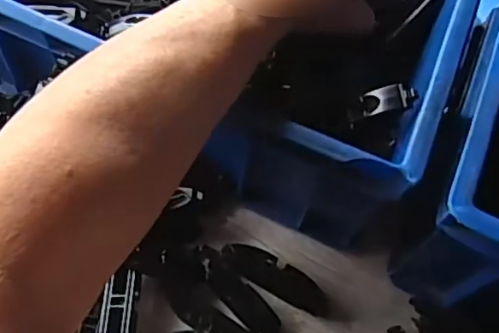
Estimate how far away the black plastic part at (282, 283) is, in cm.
39.0
